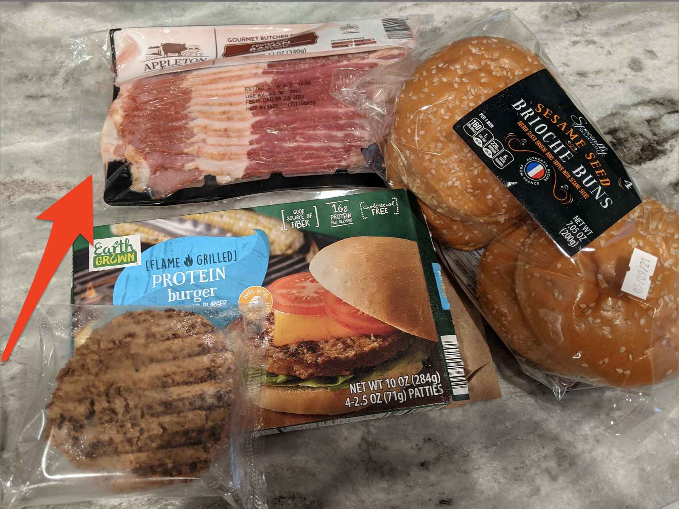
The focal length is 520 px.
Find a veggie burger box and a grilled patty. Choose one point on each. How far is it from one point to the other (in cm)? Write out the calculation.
Veggie burger box: pixel (313, 301), depth ~ 27.2 cm
Grilled patty: pixel (144, 396), depth ~ 23.1 cm
Gap in the image plane ~ 8.3 cm
Depth gap = 27.2 - 23.1 = 4.1 cm
Distance = sqrt(gap in the image plane**2 + depth gap**2) = sqrt(8.3**2 + 4.1**2) = 9.3 cm
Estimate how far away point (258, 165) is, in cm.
31.8
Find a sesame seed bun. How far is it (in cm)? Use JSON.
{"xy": [436, 136], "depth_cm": 25.9}
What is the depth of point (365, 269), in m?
0.280
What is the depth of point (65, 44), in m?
0.350
